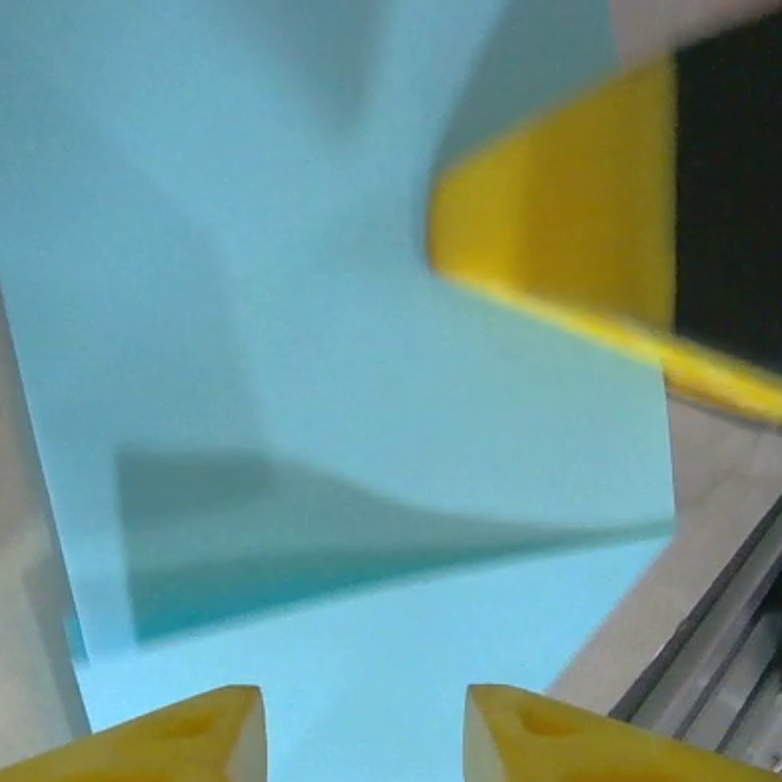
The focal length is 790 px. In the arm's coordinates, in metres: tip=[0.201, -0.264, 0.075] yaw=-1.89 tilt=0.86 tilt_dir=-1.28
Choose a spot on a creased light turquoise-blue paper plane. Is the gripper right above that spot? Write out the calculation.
Creased light turquoise-blue paper plane: at (264, 473)
Where the gripper would land: (154, 644)
Error right in the picture ≈ 0.015 m
Error up in the picture ≈ 0.028 m
Picture right, in the arm's axes = (cos(yaw), sin(yaw)) = (cos(-1.89), sin(-1.89)) = (-0.314, -0.949)
Picture up, in the arm's axes = (-sin(yaw), cos(yaw)) = (0.949, -0.314)
Move = error right · picture right + error up · picture up = 0.015 · (-0.314, -0.949) + 0.028 · (0.949, -0.314) = (0.022, -0.023) m
Goal = tip + move = (0.201, -0.264) + (0.022, -0.023) = (0.223, -0.287) m
Length of the move = √(0.022² + (-0.023)²) = 0.032 m
Lined up (within 0.02 m)? 0.032 ≥ 0.02, so no
